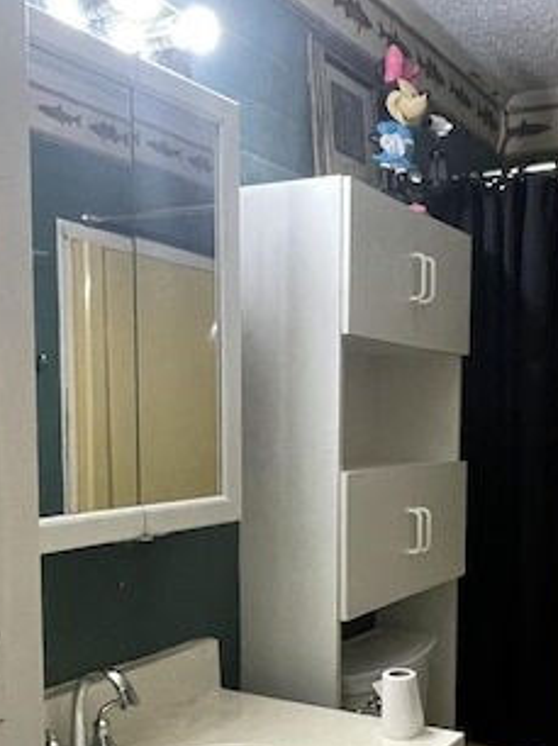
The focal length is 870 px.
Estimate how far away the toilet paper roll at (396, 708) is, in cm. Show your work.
Edge pixels: (394, 667), (407, 740)
Real span ≈ 12.2 cm
Apparent span = sqrt((407 - 394)^2 + (740 - 667)^2) = 74 px
Depth = focal length * real span / apparent span = 870 * 12.2 / 74 = 143.4 cm
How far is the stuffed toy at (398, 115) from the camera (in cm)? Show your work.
Edge pixels: (404, 52), (392, 182)
Real span ≈ 30.9 cm
Apparent span = sqrt((404 - 392)^2 + (182 - 52)^2) = 131 px
Depth = focal length * real span / apparent span = 870 * 30.9 / 131 = 205.2 cm
